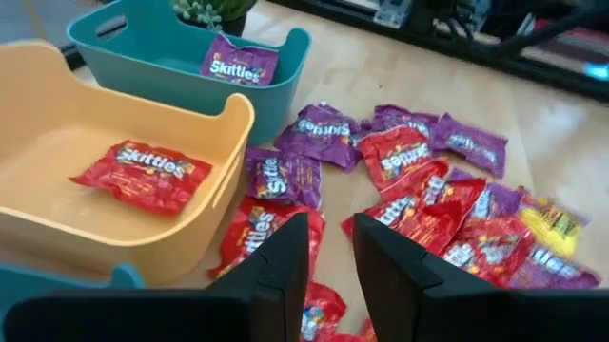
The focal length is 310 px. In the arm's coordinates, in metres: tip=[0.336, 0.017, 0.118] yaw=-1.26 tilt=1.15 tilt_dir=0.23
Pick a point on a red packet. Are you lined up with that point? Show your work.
Red packet: at (143, 176)
Spot straight below the gripper: (290, 340)
Error right in the picture ≈ -0.125 m
Error up in the picture ≈ 0.110 m
Picture right, in the arm's axes = (cos(yaw), sin(yaw)) = (cos(-1.26), sin(-1.26)) = (0.306, -0.952)
Picture up, in the arm's axes = (-sin(yaw), cos(yaw)) = (0.952, 0.306)
Move = error right · picture right + error up · picture up = -0.125 · (0.306, -0.952) + 0.110 · (0.952, 0.306) = (0.066, 0.153) m
Target = tip + move = (0.336, 0.017) + (0.066, 0.153) = (0.402, 0.170) m
Length of the move = √(0.066² + 0.153²) = 0.167 m
Lined up (within 0.02 m)? 0.167 ≥ 0.02, so no
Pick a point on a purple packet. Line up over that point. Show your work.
Purple packet: at (238, 62)
Spot straight below the gripper: (290, 340)
Error right in the picture ≈ -0.079 m
Error up in the picture ≈ 0.282 m
Picture right, in the arm's axes = (cos(yaw), sin(yaw)) = (cos(-1.26), sin(-1.26)) = (0.306, -0.952)
Picture up, in the arm's axes = (-sin(yaw), cos(yaw)) = (0.952, 0.306)
Move = error right · picture right + error up · picture up = -0.079 · (0.306, -0.952) + 0.282 · (0.952, 0.306) = (0.244, 0.161) m
Target = tip + move = (0.336, 0.017) + (0.244, 0.161) = (0.580, 0.178) m
Length of the move = √(0.244² + 0.161²) = 0.292 m
Lined up already (within 0.02 m)? 0.292 ≥ 0.02, so no
